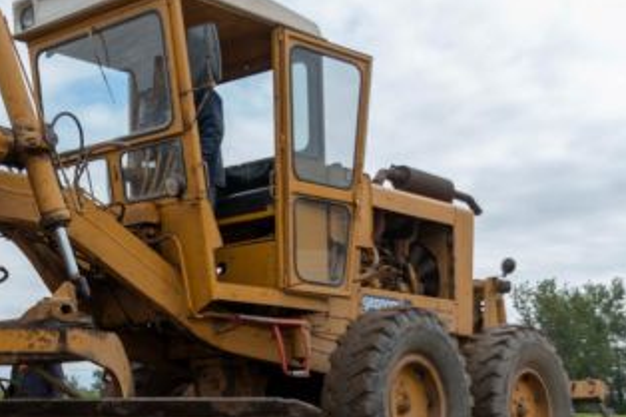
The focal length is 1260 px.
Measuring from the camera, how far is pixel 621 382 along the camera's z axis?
238 feet

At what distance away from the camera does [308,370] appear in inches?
317

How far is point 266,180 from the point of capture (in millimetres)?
8204

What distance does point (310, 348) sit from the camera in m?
8.08

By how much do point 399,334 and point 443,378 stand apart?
0.63 meters

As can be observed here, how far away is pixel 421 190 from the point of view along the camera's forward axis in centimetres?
981

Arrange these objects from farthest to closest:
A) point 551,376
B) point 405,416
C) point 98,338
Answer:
point 551,376, point 405,416, point 98,338

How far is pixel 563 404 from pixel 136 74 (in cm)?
429

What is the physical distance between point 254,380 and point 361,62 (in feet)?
7.55

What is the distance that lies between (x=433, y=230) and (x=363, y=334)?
98.8 inches

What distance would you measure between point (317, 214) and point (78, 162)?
161cm

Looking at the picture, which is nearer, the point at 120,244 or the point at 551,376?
the point at 120,244

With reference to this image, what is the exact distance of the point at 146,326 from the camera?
7828mm

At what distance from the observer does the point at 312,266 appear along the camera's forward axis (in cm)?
811

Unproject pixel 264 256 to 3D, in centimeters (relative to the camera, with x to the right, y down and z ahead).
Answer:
(-31, 30, 798)

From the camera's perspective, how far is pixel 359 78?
8.74 m

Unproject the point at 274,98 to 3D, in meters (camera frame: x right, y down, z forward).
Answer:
(-0.25, -0.70, 8.14)

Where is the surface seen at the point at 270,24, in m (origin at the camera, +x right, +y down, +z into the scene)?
(-0.28, -1.18, 8.19)

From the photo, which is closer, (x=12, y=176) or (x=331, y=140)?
(x=12, y=176)

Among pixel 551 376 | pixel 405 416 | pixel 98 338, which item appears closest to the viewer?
pixel 98 338

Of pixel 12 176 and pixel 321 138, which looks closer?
pixel 12 176

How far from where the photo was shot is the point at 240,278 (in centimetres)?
805

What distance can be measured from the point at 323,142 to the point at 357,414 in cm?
195
